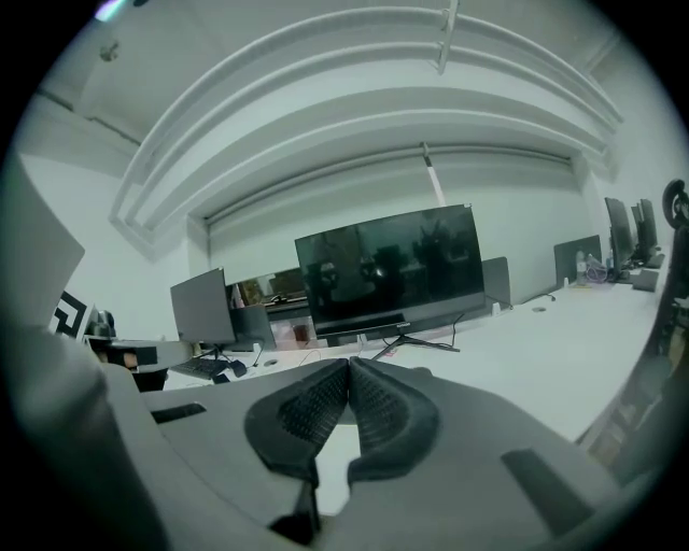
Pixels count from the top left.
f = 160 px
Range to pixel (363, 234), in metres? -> The camera is 0.522 m from pixel (363, 234).
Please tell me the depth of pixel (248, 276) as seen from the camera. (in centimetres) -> I'd say 107.8 cm.
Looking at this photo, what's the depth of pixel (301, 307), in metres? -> About 1.106 m from the camera.
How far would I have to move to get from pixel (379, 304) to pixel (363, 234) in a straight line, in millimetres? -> About 237 mm.
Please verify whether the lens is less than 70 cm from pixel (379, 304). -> Yes.
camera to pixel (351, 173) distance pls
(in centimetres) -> Estimated at 95.8 cm.
